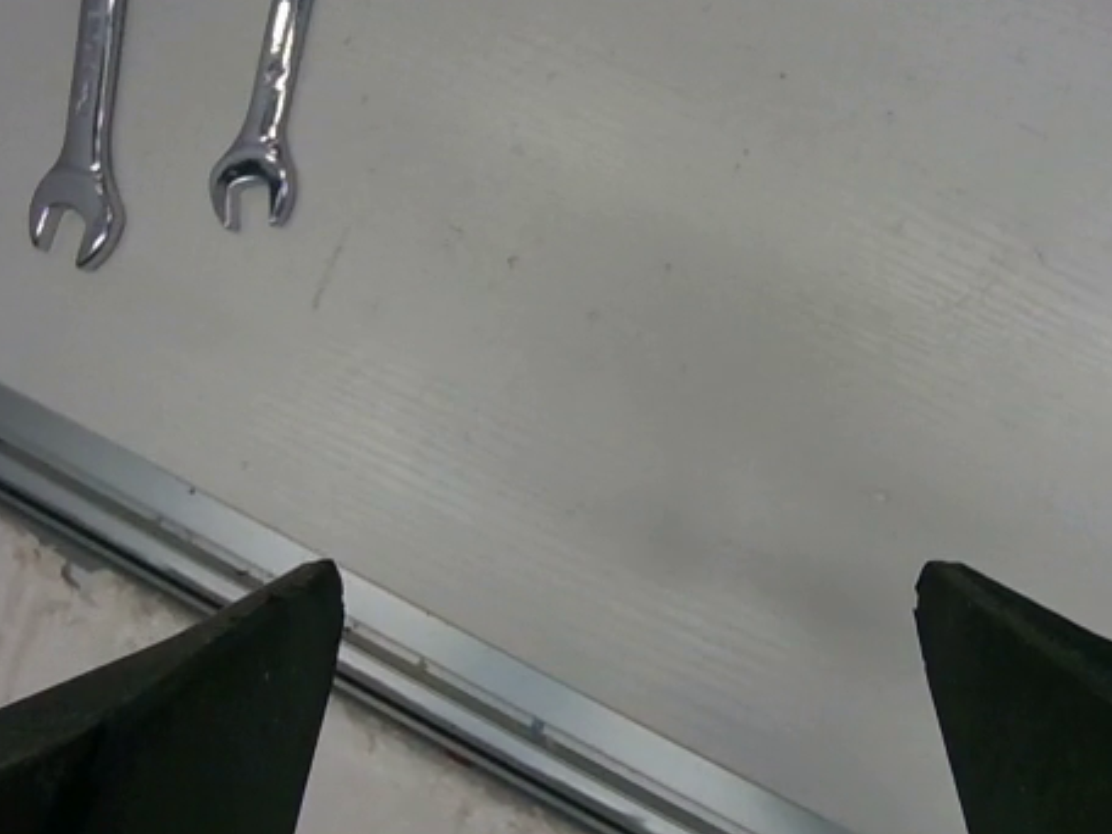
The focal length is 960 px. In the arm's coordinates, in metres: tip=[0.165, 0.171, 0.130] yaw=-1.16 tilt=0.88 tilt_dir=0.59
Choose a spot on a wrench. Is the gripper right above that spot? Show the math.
Wrench: at (259, 157)
Where the gripper would land: (728, 525)
Gap right in the picture ~ -0.154 m
Gap up in the picture ~ 0.122 m
Picture right, in the arm's axes = (cos(yaw), sin(yaw)) = (cos(-1.16), sin(-1.16)) = (0.399, -0.917)
Picture up, in the arm's axes = (-sin(yaw), cos(yaw)) = (0.917, 0.399)
Move = gap right * picture right + gap up * picture up = -0.154 * (0.399, -0.917) + 0.122 * (0.917, 0.399) = (0.050, 0.190) m
Target = tip + move = (0.165, 0.171) + (0.050, 0.190) = (0.215, 0.361) m
Length of the move = sqrt(0.050**2 + 0.190**2) = 0.196 m
Lined up (within 0.02 m)? 0.196 >= 0.02, so no
